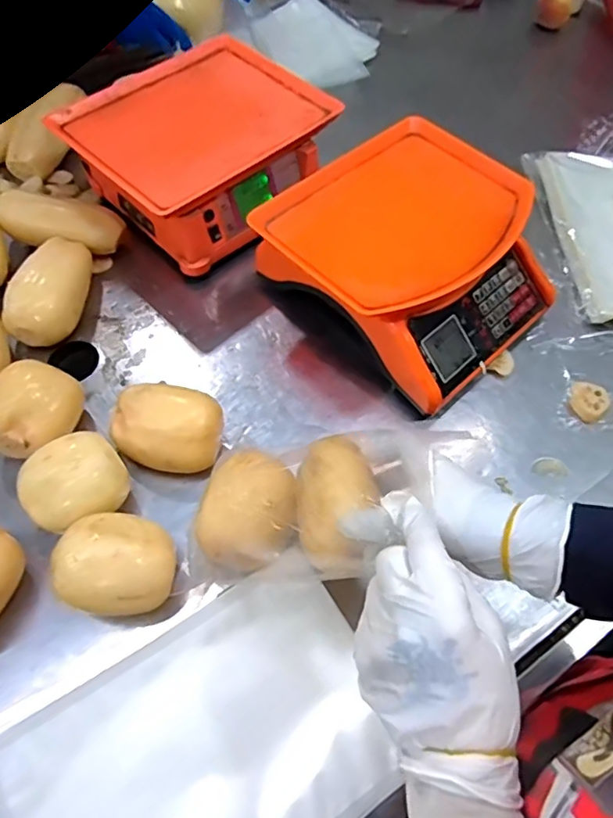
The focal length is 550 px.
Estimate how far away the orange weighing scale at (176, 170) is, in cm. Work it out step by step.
Opposite edges: (264, 55), (117, 210)
Actual span ~ 28.4 cm
Span in the image = sqrt((264 - 117)**2 + (210 - 55)**2) = 214 px
Depth = focal length * actual span / span in the image = 550 * 28.4 / 214 = 73.0 cm
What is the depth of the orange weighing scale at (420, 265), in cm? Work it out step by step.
Opposite edges: (320, 169), (518, 340)
Actual span ~ 31.0 cm
Span in the image = sqrt((518 - 320)**2 + (340 - 169)**2) = 262 px
Depth = focal length * actual span / span in the image = 550 * 31.0 / 262 = 65.1 cm
